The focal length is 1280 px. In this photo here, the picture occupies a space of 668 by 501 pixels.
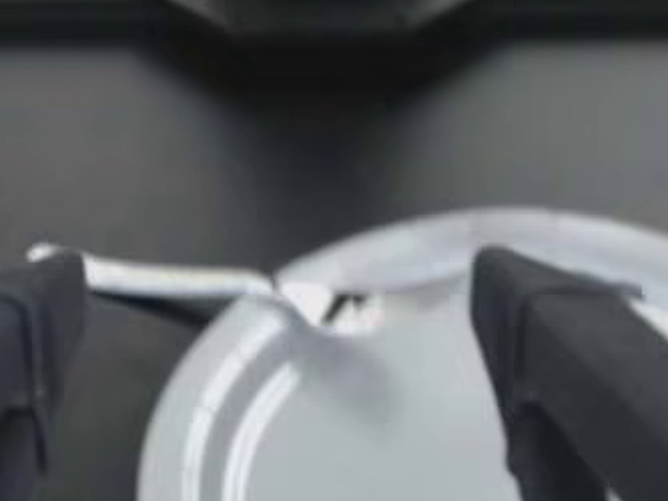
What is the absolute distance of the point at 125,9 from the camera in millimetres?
662

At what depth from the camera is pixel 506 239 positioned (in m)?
0.516

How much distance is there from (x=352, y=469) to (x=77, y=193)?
19.6 cm

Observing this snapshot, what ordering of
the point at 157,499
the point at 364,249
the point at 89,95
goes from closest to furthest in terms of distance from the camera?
the point at 157,499 → the point at 364,249 → the point at 89,95

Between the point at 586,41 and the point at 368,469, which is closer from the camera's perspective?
the point at 368,469

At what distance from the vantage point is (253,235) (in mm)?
535

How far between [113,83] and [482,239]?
21.4cm

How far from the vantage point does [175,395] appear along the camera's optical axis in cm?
44.8

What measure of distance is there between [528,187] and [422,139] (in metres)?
0.056

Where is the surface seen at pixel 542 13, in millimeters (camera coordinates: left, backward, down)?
(-107, -669, -122)

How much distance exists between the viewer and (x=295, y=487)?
431 millimetres

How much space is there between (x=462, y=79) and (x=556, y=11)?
0.077 metres

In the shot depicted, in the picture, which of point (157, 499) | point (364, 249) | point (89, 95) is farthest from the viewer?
point (89, 95)

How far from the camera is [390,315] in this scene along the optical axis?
1.611 ft

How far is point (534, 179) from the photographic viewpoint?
0.566 metres

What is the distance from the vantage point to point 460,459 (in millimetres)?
441

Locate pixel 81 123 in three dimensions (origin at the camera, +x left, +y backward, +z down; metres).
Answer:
(0.119, -0.597, -0.060)

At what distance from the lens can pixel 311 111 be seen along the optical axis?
0.606 metres

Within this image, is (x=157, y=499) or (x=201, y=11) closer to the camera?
(x=157, y=499)

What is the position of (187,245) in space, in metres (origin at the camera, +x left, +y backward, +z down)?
(0.061, -0.530, -0.002)

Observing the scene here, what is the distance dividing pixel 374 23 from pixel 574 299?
0.529 meters

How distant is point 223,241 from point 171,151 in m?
0.070

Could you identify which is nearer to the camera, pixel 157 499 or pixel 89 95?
pixel 157 499
